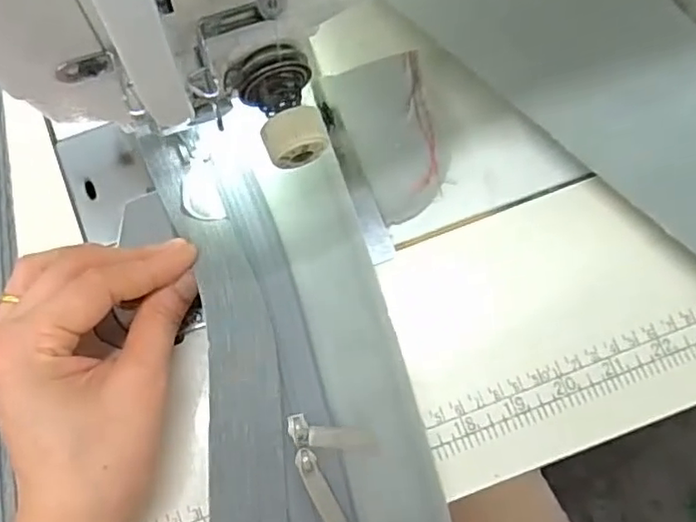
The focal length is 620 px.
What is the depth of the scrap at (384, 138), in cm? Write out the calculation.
Edges: (367, 62), (414, 217)
Real size: about 8.2 cm
Size in pixels = sqrt((414 - 367)^2 + (217 - 62)^2) = 162 px
Distance from the camera = focal length * real size / size in pixels = 620 * 8.2 / 162 = 31.4 cm
